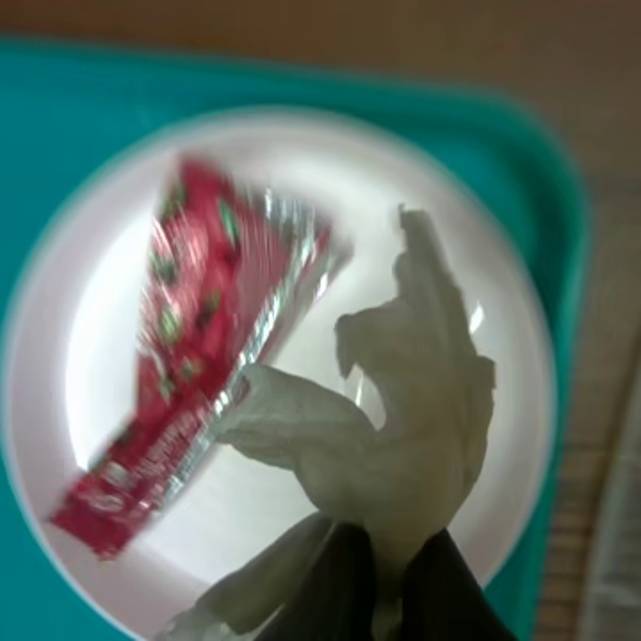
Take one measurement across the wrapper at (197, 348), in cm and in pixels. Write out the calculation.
Real size ~ 13.5 cm
Edge pixels: (99, 553), (273, 190)
Apparent size = sqrt((273 - 99)**2 + (553 - 190)**2) = 403 px
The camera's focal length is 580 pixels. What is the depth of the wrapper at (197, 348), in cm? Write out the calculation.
Depth = focal length * real size / apparent size = 580 * 13.5 / 403 = 19.4 cm
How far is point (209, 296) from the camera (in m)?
0.20
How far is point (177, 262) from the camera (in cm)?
19.8
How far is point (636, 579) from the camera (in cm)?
19.6
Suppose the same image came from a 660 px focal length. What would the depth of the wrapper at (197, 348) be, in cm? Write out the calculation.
Depth = focal length * real size / apparent size = 660 * 13.5 / 403 = 22.1 cm
